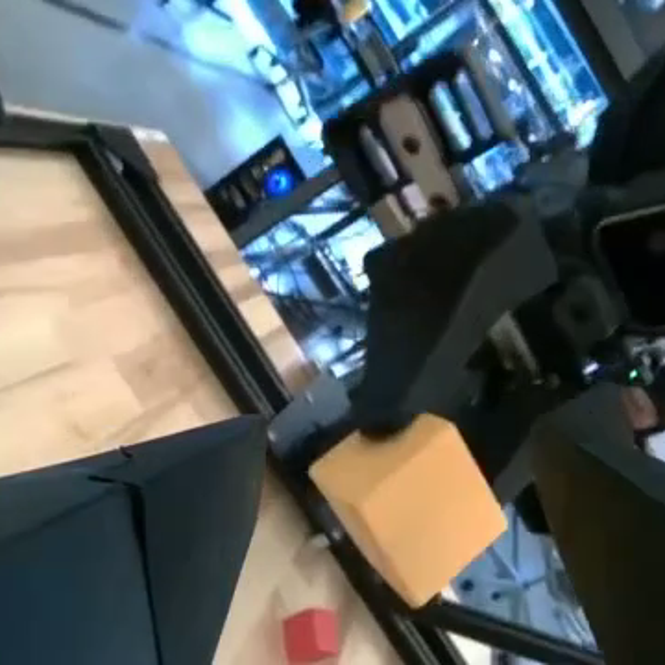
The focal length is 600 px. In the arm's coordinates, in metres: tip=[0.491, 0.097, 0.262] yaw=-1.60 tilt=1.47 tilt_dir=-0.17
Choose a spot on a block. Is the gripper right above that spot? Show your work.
Block: at (401, 483)
Where the gripper would land: left of the image
Gap right in the image ≈ 0.021 m
Gap up in the image ≈ 0.015 m
Image right, in the arm's axes = (cos(yaw), sin(yaw)) = (cos(-1.60), sin(-1.60)) = (-0.029, -1.000)
Image up, in the arm's axes = (-sin(yaw), cos(yaw)) = (1.000, -0.029)
Move = gap right * image right + gap up * image up = 0.021 * (-0.029, -1.000) + 0.015 * (1.000, -0.029) = (0.014, -0.021) m
New position = tip + move = (0.491, 0.097) + (0.014, -0.021) = (0.505, 0.076) m
Distance to move = sqrt(0.014^2 + (-0.021)^2) = 0.025 m
Lined up (within 0.02 m)? 0.025 >= 0.02, so no
